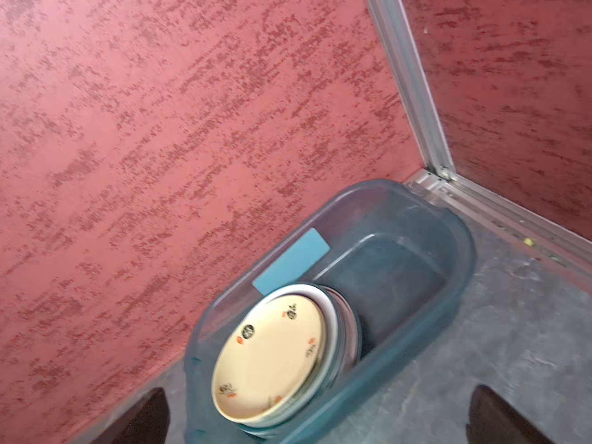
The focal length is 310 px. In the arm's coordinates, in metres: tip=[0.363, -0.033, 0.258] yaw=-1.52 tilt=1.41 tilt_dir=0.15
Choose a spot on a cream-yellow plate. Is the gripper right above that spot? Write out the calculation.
Cream-yellow plate: at (268, 356)
Spot straight below the gripper: below the image
Offset right in the image ≈ -0.177 m
Offset up in the image ≈ 0.174 m
Image right, in the arm's axes = (cos(yaw), sin(yaw)) = (cos(-1.52), sin(-1.52)) = (0.051, -0.999)
Image up, in the arm's axes = (-sin(yaw), cos(yaw)) = (0.999, 0.051)
Move = offset right · image right + offset up · image up = -0.177 · (0.051, -0.999) + 0.174 · (0.999, 0.051) = (0.165, 0.186) m
Target = tip + move = (0.363, -0.033) + (0.165, 0.186) = (0.528, 0.153) m
Distance to move = √(0.165² + 0.186²) = 0.249 m
Lined up (within 0.02 m)? 0.249 ≥ 0.02, so no
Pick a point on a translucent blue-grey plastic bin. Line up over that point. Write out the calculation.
Translucent blue-grey plastic bin: at (399, 259)
Spot straight below the gripper: below the image
Offset right in the image ≈ 0.005 m
Offset up in the image ≈ 0.282 m
Image right, in the arm's axes = (cos(yaw), sin(yaw)) = (cos(-1.52), sin(-1.52)) = (0.051, -0.999)
Image up, in the arm's axes = (-sin(yaw), cos(yaw)) = (0.999, 0.051)
Move = offset right · image right + offset up · image up = 0.005 · (0.051, -0.999) + 0.282 · (0.999, 0.051) = (0.282, 0.009) m
Target = tip + move = (0.363, -0.033) + (0.282, 0.009) = (0.645, -0.024) m
Distance to move = √(0.282² + 0.009²) = 0.282 m
Lined up to begin with (within 0.02 m)? 0.282 ≥ 0.02, so no
